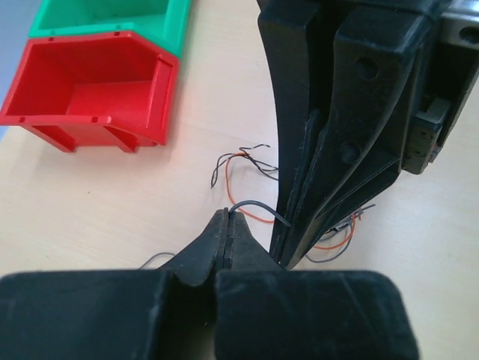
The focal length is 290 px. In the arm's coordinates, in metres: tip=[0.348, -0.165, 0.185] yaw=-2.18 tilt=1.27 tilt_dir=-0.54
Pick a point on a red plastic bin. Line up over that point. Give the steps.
Red plastic bin: at (90, 90)
Where the gripper would land: (269, 258)
Gap right in the picture ≈ -0.244 m
Gap up in the picture ≈ 0.236 m
Picture right, in the arm's axes = (cos(yaw), sin(yaw)) = (cos(-2.18), sin(-2.18)) = (-0.572, -0.820)
Picture up, in the arm's axes = (-sin(yaw), cos(yaw)) = (0.820, -0.572)
Move = gap right × picture right + gap up × picture up = -0.244 × (-0.572, -0.820) + 0.236 × (0.820, -0.572) = (0.333, 0.065) m
Goal = tip + move = (0.348, -0.165) + (0.333, 0.065) = (0.681, -0.100) m
Length of the move = √(0.333² + 0.065²) = 0.339 m
Lined up to begin with (within 0.02 m)? 0.339 ≥ 0.02, so no
